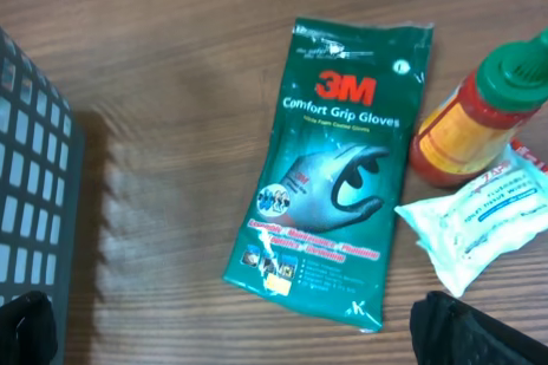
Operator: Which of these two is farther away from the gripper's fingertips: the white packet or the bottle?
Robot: The white packet
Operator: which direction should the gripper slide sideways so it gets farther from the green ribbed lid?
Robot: Left
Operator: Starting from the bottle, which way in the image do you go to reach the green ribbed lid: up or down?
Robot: Up
